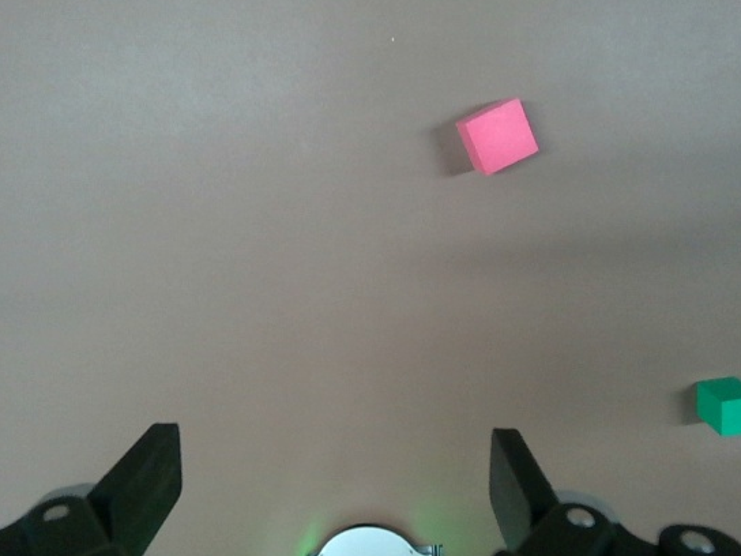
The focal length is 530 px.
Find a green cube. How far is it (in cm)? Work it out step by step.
Location: (729, 405)
Endpoints: (729, 378), (732, 435)
Apparent size = √((732 − 729)² + (435 − 378)²) = 57 px
Actual size ≈ 7.0 cm
Distance from the camera = focal length × actual size ÷ apparent size = 530 × 7.0 ÷ 57 = 65.1 cm
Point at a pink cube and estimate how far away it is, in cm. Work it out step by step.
Location: (496, 135)
Endpoints: (468, 150), (528, 122)
Apparent size = √((528 − 468)² + (150 − 122)²) = 66 px
Actual size ≈ 6.6 cm
Distance from the camera = focal length × actual size ÷ apparent size = 530 × 6.6 ÷ 66 = 53.0 cm
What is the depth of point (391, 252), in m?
0.632
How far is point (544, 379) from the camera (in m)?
0.675
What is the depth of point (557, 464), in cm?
70.7
